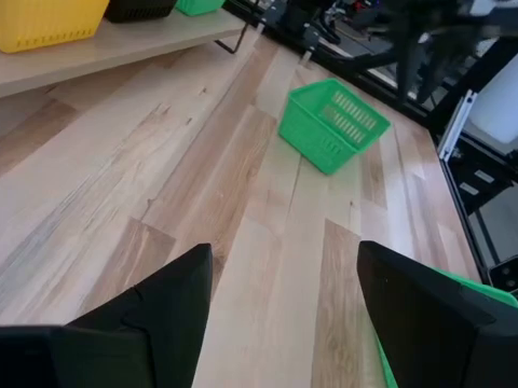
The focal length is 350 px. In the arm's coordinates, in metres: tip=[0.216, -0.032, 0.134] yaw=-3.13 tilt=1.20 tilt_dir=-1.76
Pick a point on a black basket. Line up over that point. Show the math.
Black basket: pixel (118, 15)
Going straight down, the gripper lands: below the picture
Gap right in the picture ≈ -0.123 m
Gap up in the picture ≈ 0.320 m
Picture right, in the arm's axes = (cos(yaw), sin(yaw)) = (cos(-3.13), sin(-3.13)) = (-1.000, -0.012)
Picture up, in the arm's axes = (-sin(yaw), cos(yaw)) = (0.012, -1.000)
Move = gap right × picture right + gap up × picture up = -0.123 × (-1.000, -0.012) + 0.320 × (0.012, -1.000) = (0.127, -0.319) m
Target = tip + move = (0.216, -0.032) + (0.127, -0.319) = (0.343, -0.351) m
Distance to move = √(0.127² + (-0.319)²) = 0.343 m
Lined up already (within 0.02 m)? 0.343 ≥ 0.02, so no
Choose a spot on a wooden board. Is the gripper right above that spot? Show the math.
Wooden board: pixel (131, 42)
Going straight down, the gripper lands: below the picture
Gap right in the picture ≈ -0.102 m
Gap up in the picture ≈ 0.300 m
Picture right, in the arm's axes = (cos(yaw), sin(yaw)) = (cos(-3.13), sin(-3.13)) = (-1.000, -0.012)
Picture up, in the arm's axes = (-sin(yaw), cos(yaw)) = (0.012, -1.000)
Move = gap right × picture right + gap up × picture up = -0.102 × (-1.000, -0.012) + 0.300 × (0.012, -1.000) = (0.106, -0.299) m
Target = tip + move = (0.216, -0.032) + (0.106, -0.299) = (0.322, -0.331) m
Distance to move = √(0.106² + (-0.299)²) = 0.317 m
Lined up (within 0.02 m)? 0.317 ≥ 0.02, so no
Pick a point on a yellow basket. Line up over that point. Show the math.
Yellow basket: pixel (23, 25)
Going straight down, the gripper lands: below the picture
Gap right in the picture ≈ -0.161 m
Gap up in the picture ≈ 0.202 m
Picture right, in the arm's axes = (cos(yaw), sin(yaw)) = (cos(-3.13), sin(-3.13)) = (-1.000, -0.012)
Picture up, in the arm's axes = (-sin(yaw), cos(yaw)) = (0.012, -1.000)
Move = gap right × picture right + gap up × picture up = -0.161 × (-1.000, -0.012) + 0.202 × (0.012, -1.000) = (0.163, -0.200) m
Target = tip + move = (0.216, -0.032) + (0.163, -0.200) = (0.379, -0.232) m
Distance to move = √(0.163² + (-0.200)²) = 0.258 m
Lined up already (within 0.02 m)? 0.258 ≥ 0.02, so no
